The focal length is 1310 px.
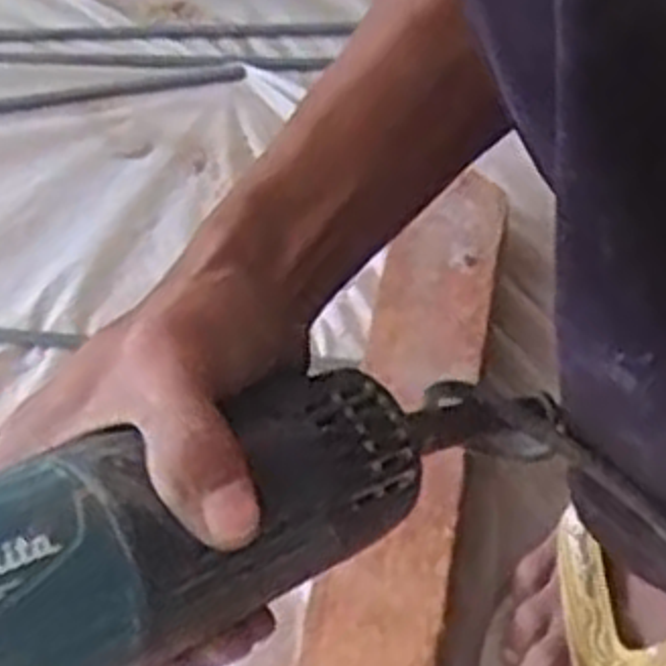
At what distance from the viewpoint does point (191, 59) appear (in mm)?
786

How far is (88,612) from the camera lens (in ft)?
1.01

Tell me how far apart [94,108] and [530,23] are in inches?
21.74

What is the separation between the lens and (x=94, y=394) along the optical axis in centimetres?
35.8

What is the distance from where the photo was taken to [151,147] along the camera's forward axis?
0.74 metres

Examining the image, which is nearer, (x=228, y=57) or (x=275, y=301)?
(x=275, y=301)

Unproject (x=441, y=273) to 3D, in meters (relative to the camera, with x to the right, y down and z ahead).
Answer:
(0.050, -0.027, 0.596)

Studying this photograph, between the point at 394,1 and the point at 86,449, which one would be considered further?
the point at 394,1

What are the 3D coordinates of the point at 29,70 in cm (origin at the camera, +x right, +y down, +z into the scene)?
(-18.5, -16.0, 78.7)

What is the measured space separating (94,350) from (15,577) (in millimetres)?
82

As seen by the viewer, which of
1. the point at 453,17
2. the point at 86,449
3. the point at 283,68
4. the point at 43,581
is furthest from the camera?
the point at 283,68

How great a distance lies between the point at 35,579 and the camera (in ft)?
0.99

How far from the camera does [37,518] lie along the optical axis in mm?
314

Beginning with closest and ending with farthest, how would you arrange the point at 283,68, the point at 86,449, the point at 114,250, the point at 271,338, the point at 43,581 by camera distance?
the point at 43,581 < the point at 86,449 < the point at 271,338 < the point at 114,250 < the point at 283,68

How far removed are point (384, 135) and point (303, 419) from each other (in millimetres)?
106

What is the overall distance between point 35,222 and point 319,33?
0.21m

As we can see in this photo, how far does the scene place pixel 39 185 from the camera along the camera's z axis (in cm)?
72.0

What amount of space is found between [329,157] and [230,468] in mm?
126

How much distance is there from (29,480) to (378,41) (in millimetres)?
191

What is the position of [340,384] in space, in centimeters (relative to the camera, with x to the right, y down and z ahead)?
(0.2, 1.5, 37.8)

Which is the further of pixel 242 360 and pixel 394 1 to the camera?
pixel 394 1

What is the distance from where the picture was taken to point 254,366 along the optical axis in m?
0.37

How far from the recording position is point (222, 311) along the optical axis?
0.36m
